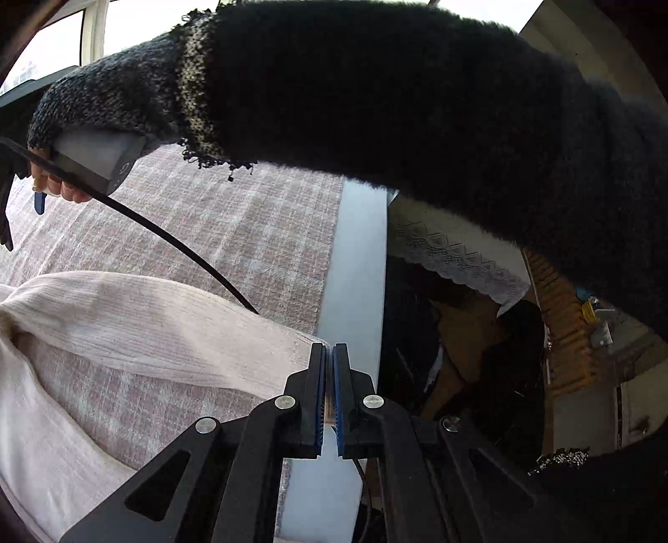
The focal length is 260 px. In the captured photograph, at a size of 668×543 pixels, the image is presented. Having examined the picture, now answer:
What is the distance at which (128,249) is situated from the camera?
0.202m

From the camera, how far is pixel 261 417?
6.7 centimetres

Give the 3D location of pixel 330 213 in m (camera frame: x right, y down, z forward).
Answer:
(0.000, -0.087, 0.316)

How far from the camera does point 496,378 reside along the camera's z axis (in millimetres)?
742

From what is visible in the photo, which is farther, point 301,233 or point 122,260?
point 301,233

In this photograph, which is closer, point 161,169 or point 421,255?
point 161,169

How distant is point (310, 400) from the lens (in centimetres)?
8.0

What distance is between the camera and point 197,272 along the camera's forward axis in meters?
0.222

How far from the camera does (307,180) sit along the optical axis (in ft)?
1.092

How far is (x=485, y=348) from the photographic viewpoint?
0.852 m

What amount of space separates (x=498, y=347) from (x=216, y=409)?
1.047 meters

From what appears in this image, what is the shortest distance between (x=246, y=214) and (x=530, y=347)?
1.089 metres

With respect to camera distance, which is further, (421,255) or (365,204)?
(421,255)

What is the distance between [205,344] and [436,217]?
0.672m

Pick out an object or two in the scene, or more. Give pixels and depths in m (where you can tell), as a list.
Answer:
- cream sweater (38, 443)
- plaid blanket (251, 234): 0.259 m
- black cable (172, 241)

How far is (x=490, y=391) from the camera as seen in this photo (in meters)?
0.709

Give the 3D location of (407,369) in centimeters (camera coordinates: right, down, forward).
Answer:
(18.1, 20.5, 55.6)

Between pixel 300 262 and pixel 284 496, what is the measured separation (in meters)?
0.223
